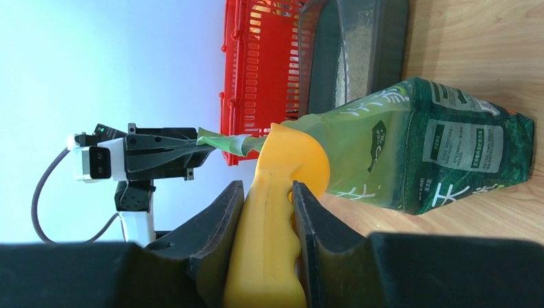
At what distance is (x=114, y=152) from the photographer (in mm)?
378

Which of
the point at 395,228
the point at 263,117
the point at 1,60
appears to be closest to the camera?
the point at 395,228

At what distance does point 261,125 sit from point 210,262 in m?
0.64

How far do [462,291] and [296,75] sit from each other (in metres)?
0.69

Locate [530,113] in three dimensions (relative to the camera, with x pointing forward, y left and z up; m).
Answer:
(0.292, -0.254, 0.040)

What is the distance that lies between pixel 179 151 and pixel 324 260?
34.7 cm

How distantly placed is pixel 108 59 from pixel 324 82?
0.65 m

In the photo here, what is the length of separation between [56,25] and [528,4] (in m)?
1.03

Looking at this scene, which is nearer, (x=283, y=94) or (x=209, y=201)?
(x=283, y=94)

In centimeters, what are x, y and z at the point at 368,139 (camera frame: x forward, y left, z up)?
(23.5, -7.6, 1.2)

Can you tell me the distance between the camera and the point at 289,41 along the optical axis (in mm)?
670

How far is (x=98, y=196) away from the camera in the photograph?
3.157 ft

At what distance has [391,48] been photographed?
1.468 ft

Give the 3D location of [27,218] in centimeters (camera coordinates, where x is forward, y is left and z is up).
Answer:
(92.5, 78.2, -20.5)

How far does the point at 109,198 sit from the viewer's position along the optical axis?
0.97m

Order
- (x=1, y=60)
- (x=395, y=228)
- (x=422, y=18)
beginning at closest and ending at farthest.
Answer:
(x=422, y=18) → (x=395, y=228) → (x=1, y=60)

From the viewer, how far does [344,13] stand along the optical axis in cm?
43.4

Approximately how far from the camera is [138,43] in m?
0.87

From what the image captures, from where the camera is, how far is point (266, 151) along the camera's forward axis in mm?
180

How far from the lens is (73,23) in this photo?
0.82m

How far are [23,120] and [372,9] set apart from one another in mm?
983

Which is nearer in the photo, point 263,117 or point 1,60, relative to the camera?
point 263,117
